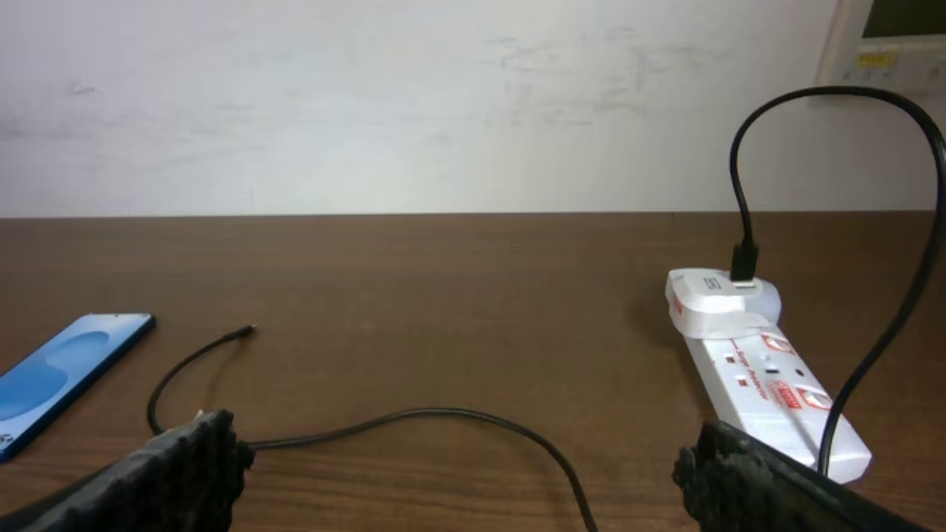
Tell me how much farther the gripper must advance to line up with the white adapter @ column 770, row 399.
16.0 cm

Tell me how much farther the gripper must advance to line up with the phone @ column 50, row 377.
22.5 cm

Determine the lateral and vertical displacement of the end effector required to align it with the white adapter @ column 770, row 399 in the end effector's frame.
Right by 18.4 cm, then down by 12.5 cm

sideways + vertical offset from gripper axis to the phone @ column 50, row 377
Left by 32.7 cm, then down by 16.2 cm

